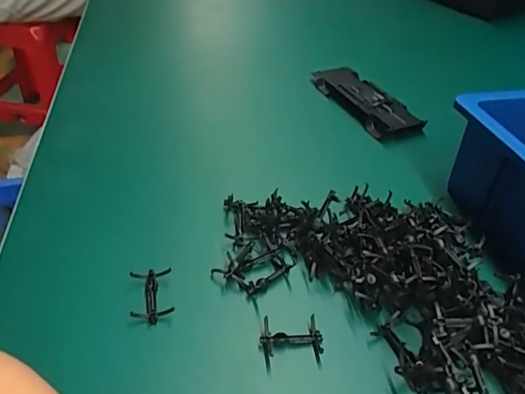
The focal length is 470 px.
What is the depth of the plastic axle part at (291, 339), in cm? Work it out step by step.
Edges: (258, 339), (322, 337)
True size: about 5.2 cm
Size in the image = sqrt((322 - 258)^2 + (339 - 337)^2) = 64 px
Depth = focal length * true size / size in the image = 470 * 5.2 / 64 = 38.2 cm
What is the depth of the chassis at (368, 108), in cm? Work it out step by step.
Edges: (321, 70), (406, 135)
True size: about 15.9 cm
Size in the image = sqrt((406 - 321)^2 + (135 - 70)^2) = 107 px
Depth = focal length * true size / size in the image = 470 * 15.9 / 107 = 69.8 cm
